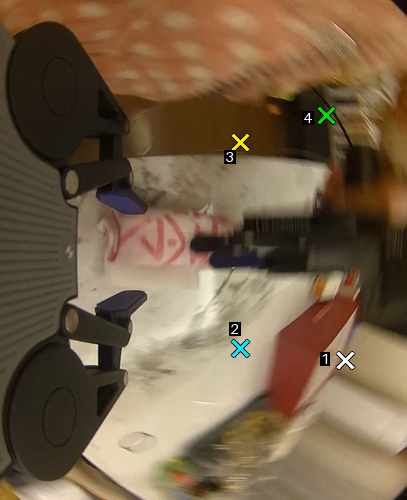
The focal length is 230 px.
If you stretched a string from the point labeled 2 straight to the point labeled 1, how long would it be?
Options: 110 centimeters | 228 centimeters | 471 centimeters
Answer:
228 centimeters
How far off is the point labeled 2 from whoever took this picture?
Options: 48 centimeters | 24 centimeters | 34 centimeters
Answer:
34 centimeters
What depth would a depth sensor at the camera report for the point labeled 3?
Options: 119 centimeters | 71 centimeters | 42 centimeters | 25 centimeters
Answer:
119 centimeters
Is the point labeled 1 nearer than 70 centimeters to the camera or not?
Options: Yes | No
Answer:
No
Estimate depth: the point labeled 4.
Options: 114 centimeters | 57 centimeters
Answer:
114 centimeters
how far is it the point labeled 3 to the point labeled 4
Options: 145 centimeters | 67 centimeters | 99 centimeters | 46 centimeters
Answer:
67 centimeters
